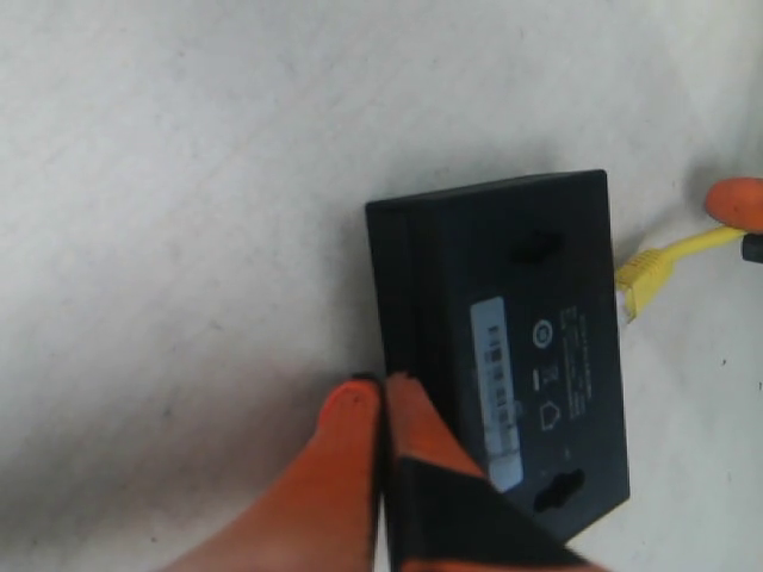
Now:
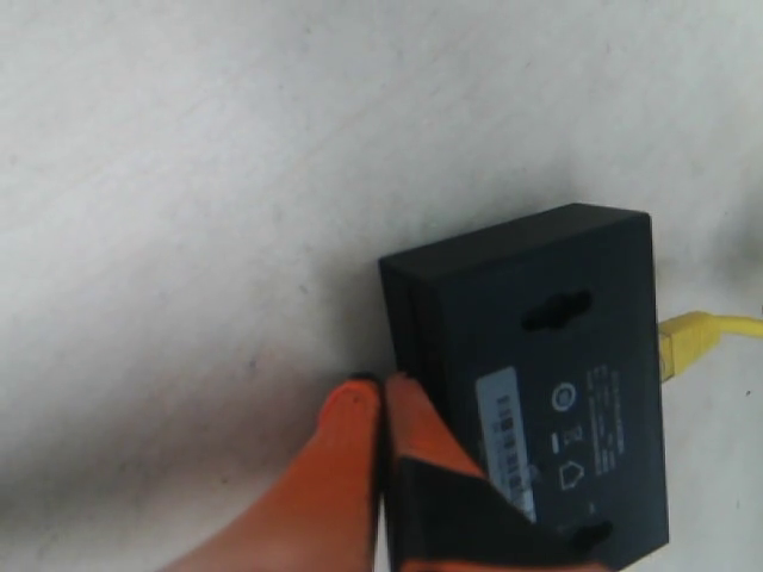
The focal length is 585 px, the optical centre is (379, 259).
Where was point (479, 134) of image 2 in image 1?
[394, 135]
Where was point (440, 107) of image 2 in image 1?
[346, 114]
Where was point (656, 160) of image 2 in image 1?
[590, 139]
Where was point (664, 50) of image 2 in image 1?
[583, 28]
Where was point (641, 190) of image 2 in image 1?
hidden
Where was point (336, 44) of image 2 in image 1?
[221, 62]
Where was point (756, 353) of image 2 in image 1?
[727, 319]
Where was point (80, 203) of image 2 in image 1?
out of view
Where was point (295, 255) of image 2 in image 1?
[205, 284]
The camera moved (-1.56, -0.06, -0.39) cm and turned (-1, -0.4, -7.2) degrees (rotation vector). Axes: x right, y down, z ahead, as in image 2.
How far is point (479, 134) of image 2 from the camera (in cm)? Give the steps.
Match in image 1: (394, 135)
Lens distortion: small
Without the rotation = (394, 135) rotated by (1, 0.4, 7.2) degrees = (414, 127)
Parallax in x = 414 - 479 = -65 px
Pixels from centre = 414 - 379 = 35 px
Depth = (focal length · move right - pixels from centre · move ahead) / parallax = (585 · (-1.56) - 35 · (-0.39)) / (-65) = (-912.6 - (-13.65)) / (-65) = -898.95 / (-65) = 13.8 cm
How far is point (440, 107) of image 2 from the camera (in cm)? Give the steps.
Match in image 1: (346, 114)
Lens distortion: small
Without the rotation = (346, 114) rotated by (1, 0.4, 7.2) degrees = (369, 100)
Parallax in x = 369 - 440 = -71 px
Pixels from centre = 369 - 379 = -10 px
Depth = (focal length · move right - pixels from centre · move ahead) / parallax = (585 · (-1.56) - (-10) · (-0.39)) / (-71) = (-912.6 - 3.9) / (-71) = -916.5 / (-71) = 12.9 cm
